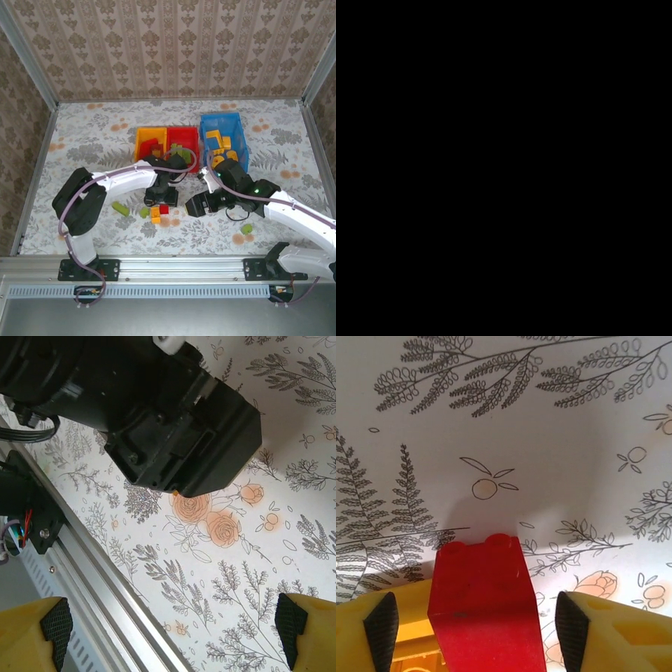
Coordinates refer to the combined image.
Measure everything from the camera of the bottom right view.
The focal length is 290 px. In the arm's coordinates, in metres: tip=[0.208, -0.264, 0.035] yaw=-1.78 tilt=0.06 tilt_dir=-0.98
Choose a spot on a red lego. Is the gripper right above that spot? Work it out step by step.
Red lego: at (483, 611)
Going straight down, the gripper lands at: (476, 605)
Gap right in the picture: about 0.001 m
Gap up in the picture: about 0.007 m (as if seen from straight overhead; perspective puts the point's pixel below the landing spot)
Picture right, in the arm's axes = (cos(yaw), sin(yaw)) = (cos(-1.78), sin(-1.78)) = (-0.208, -0.978)
Picture up, in the arm's axes = (-sin(yaw), cos(yaw)) = (0.978, -0.208)
Move = gap right * picture right + gap up * picture up = 0.001 * (-0.208, -0.978) + 0.007 * (0.978, -0.208) = (0.007, -0.002) m
Target = tip + move = (0.208, -0.264) + (0.007, -0.002) = (0.215, -0.266) m
Length of the move = sqrt(0.007^2 + (-0.002)^2) = 0.007 m
Lined up (within 0.02 m)? 0.007 < 0.02, so yes
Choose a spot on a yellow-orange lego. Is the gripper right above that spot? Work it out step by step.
Yellow-orange lego: at (405, 636)
Going straight down, the gripper lands at: (476, 605)
Gap right in the picture: about -0.025 m
Gap up in the picture: about -0.017 m
Picture right, in the arm's axes = (cos(yaw), sin(yaw)) = (cos(-1.78), sin(-1.78)) = (-0.208, -0.978)
Picture up, in the arm's axes = (-sin(yaw), cos(yaw)) = (0.978, -0.208)
Move = gap right * picture right + gap up * picture up = -0.025 * (-0.208, -0.978) + (-0.017) * (0.978, -0.208) = (-0.011, 0.028) m
Target = tip + move = (0.208, -0.264) + (-0.011, 0.028) = (0.197, -0.236) m
Length of the move = sqrt((-0.011)^2 + 0.028^2) = 0.030 m
Lined up (within 0.02 m)? 0.030 >= 0.02, so no
